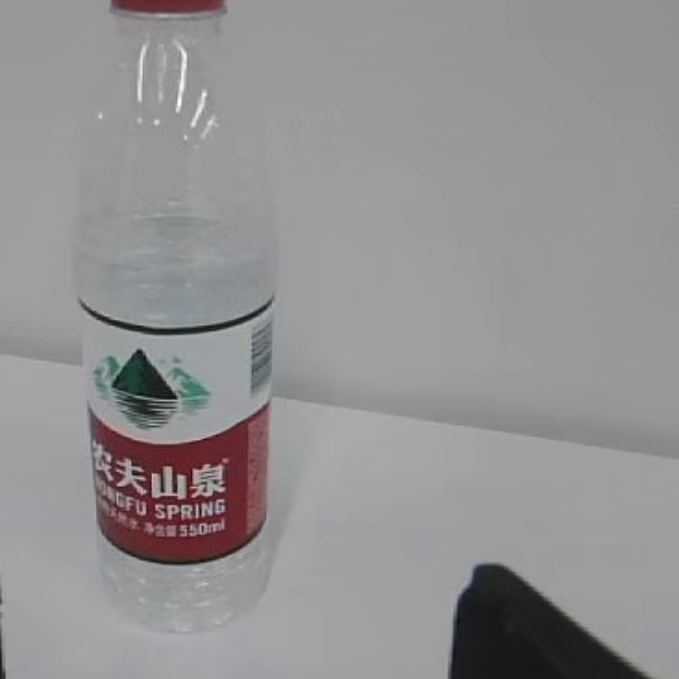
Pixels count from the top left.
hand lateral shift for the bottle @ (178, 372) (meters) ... 0.010 to the left
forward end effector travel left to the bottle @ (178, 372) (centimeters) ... 15.2
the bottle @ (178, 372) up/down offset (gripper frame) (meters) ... 0.029 down
